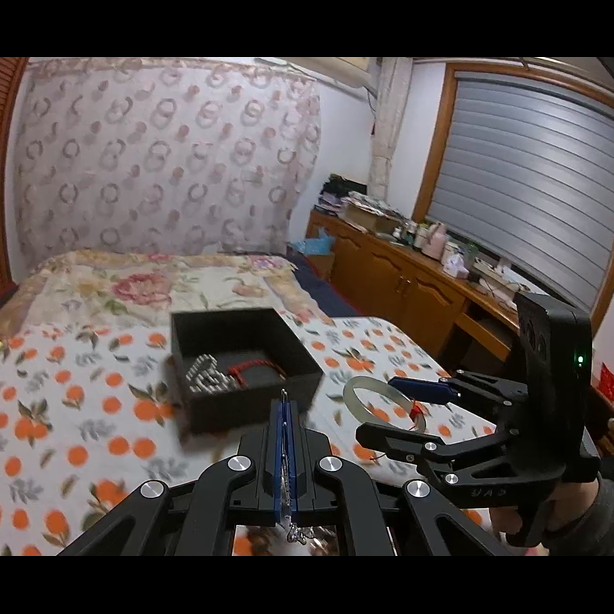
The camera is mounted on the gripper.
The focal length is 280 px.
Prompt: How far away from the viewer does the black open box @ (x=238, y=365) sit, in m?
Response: 0.32

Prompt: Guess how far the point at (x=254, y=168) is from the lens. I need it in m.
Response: 1.91

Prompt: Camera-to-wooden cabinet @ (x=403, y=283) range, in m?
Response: 1.58

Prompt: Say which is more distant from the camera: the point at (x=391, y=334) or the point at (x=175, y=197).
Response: point at (x=175, y=197)

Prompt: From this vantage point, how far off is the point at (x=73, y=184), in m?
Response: 1.26

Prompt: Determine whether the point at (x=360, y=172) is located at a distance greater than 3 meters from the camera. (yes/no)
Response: no

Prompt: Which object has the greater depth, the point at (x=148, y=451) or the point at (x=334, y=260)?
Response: point at (x=334, y=260)

